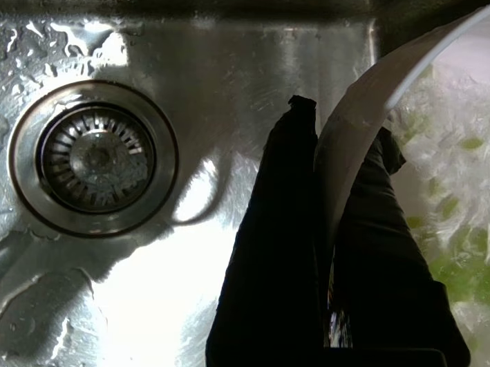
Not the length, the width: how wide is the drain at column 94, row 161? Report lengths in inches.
4.5

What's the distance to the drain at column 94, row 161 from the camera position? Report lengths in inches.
12.9

